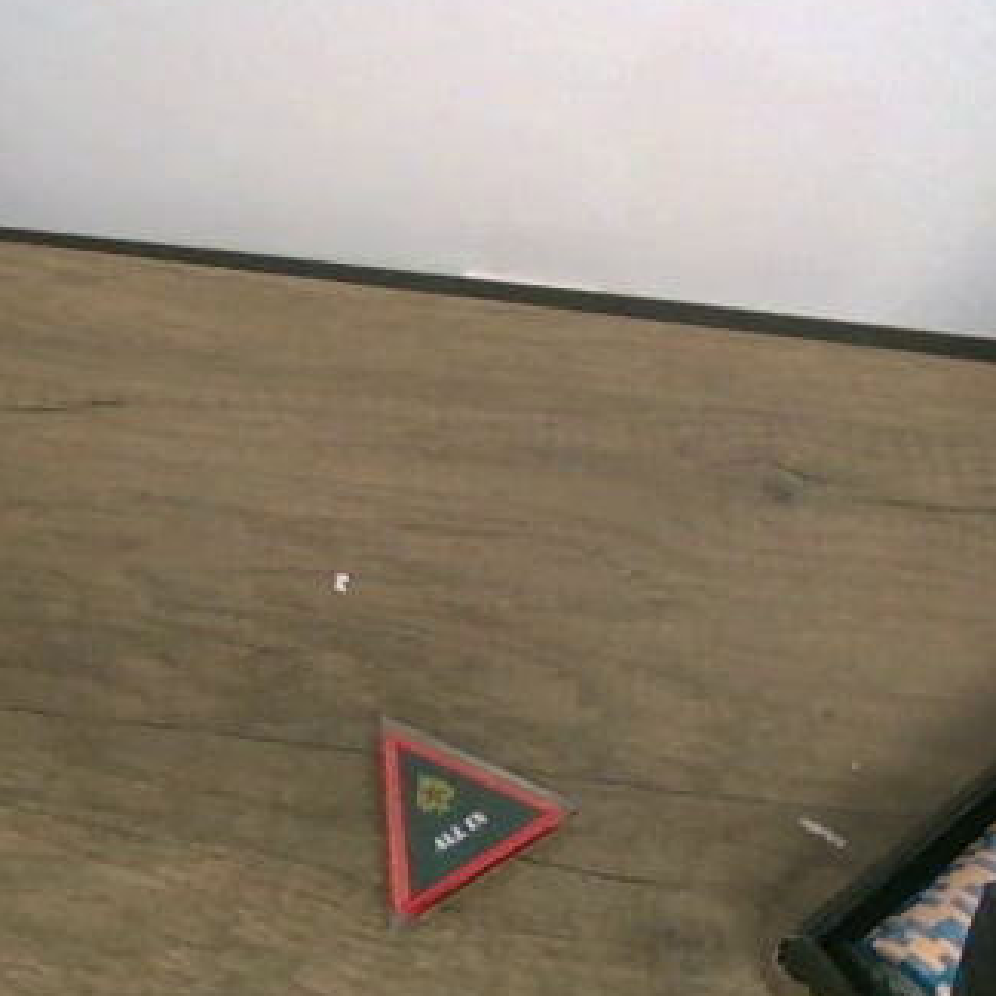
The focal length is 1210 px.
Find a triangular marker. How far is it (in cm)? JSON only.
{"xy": [464, 813], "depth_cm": 37.7}
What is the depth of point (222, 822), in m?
0.377
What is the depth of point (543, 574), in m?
0.444
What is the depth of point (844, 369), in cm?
51.9
